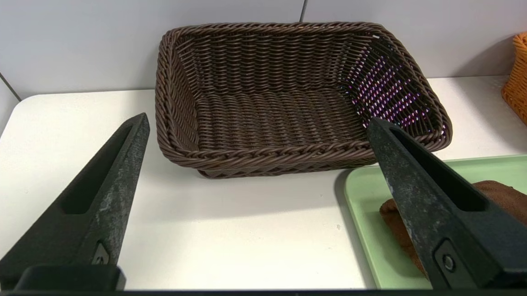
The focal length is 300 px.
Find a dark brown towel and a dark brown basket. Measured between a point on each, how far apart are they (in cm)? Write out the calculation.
Dark brown towel: pixel (503, 194), depth ≈ 28.7 cm
Dark brown basket: pixel (274, 90), depth ≈ 43.2 cm
Offset in the image plane ≈ 24.1 cm
Depth offset = 43.2 − 28.7 = 14.5 cm
Total distance = √(offset in the image plane² + depth offset²) = √(24.1² + 14.5²) = 28.1 cm
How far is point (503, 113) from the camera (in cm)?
44.6
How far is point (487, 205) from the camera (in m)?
0.08
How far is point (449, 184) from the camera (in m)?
0.08
